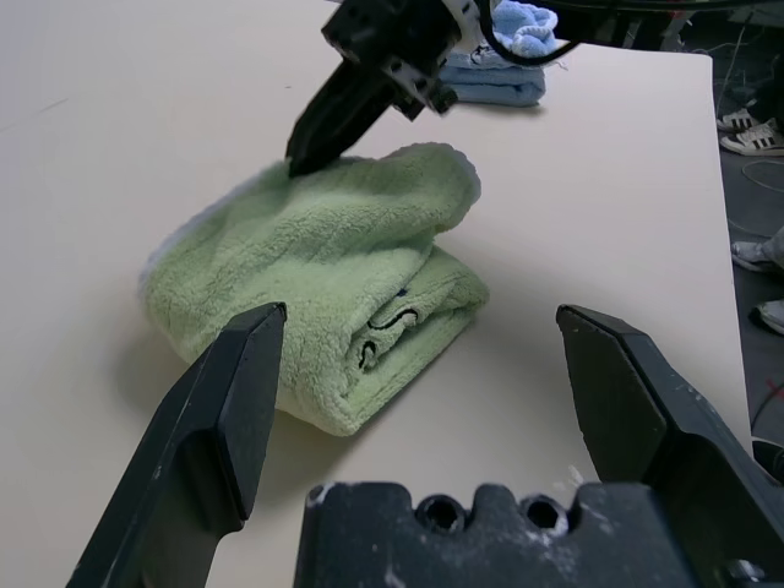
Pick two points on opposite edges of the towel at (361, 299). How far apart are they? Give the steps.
Real size ≈ 12.9 cm
Edges: (253, 179), (423, 367)
Apparent size = sqrt((423 - 253)^2 + (367 - 179)^2) = 253 px
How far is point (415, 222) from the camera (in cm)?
23.0
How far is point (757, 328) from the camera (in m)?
1.323
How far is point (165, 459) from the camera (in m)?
0.071
